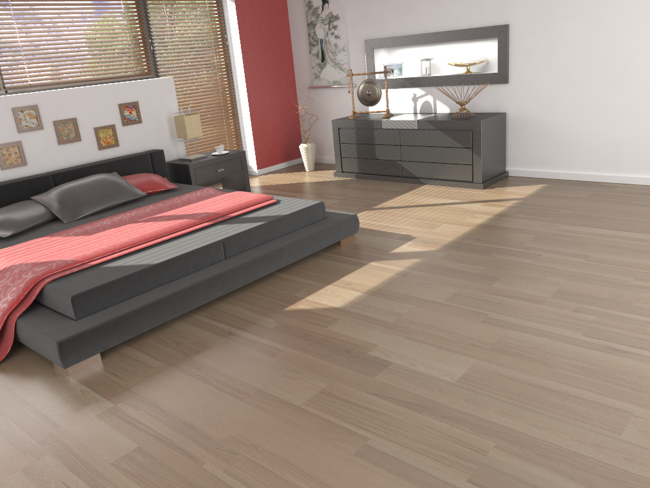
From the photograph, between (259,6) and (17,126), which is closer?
(17,126)

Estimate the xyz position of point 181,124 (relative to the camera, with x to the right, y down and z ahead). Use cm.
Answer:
(-137, -113, 543)

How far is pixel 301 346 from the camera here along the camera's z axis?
2.68 m

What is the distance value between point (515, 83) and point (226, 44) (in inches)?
123

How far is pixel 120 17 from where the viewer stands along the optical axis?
17.8 feet

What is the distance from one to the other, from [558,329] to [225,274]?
1744 millimetres

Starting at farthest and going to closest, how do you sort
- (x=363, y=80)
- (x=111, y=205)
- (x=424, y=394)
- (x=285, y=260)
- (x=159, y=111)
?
(x=363, y=80) > (x=159, y=111) > (x=111, y=205) > (x=285, y=260) > (x=424, y=394)

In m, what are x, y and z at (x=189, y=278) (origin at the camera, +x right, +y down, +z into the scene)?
(-0.75, 0.19, 3.13)

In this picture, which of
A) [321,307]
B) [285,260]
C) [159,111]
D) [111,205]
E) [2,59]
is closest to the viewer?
[321,307]

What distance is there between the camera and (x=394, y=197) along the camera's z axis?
5.12 meters

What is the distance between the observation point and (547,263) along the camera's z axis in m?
3.35

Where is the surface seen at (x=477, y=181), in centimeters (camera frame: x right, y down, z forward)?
(137, -56, 512)

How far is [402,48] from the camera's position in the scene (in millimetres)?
6130

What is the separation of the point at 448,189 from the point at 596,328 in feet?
9.16

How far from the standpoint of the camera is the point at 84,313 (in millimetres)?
2766

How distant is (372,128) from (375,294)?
2959 mm

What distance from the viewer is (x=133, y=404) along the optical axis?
2.35 metres

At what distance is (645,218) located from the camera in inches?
155

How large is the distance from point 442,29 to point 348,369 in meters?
4.14

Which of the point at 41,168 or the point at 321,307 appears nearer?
the point at 321,307

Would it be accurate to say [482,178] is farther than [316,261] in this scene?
Yes

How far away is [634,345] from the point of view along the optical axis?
241 centimetres

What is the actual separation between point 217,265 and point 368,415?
1.50 meters
